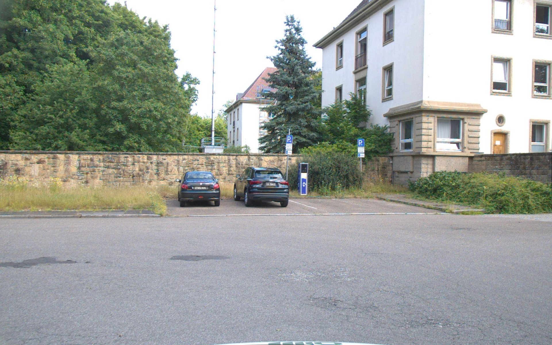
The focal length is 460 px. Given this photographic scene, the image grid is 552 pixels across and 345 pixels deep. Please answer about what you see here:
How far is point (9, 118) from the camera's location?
3604 cm

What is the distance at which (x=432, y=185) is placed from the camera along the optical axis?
23.0m

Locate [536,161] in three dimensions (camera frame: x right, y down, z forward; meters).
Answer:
(12.47, -0.38, 22.64)

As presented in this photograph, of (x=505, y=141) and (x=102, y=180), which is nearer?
(x=102, y=180)

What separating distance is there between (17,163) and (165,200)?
899cm

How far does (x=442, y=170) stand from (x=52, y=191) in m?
19.7

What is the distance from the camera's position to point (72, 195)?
730 inches

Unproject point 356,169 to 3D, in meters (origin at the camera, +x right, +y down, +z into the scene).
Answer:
(4.25, 0.00, 25.97)

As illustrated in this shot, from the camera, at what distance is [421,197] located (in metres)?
23.3

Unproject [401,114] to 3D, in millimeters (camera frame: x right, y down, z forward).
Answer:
(7496, -3256, 28675)

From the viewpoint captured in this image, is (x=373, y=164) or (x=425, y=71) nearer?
(x=425, y=71)

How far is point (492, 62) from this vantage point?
90.2 feet

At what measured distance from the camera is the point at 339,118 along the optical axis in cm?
3030

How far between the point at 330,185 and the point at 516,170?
31.3 feet

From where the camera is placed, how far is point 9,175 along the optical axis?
23.7 m

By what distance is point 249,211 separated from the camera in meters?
17.3

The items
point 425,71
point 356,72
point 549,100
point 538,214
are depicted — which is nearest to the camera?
point 538,214

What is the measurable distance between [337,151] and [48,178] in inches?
638

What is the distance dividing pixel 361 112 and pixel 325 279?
2603cm

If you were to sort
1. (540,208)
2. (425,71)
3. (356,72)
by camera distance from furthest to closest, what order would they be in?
(356,72) > (425,71) > (540,208)

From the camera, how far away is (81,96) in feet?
110

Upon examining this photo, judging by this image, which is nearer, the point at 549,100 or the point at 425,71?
the point at 425,71

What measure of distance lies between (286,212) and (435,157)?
12.9 meters
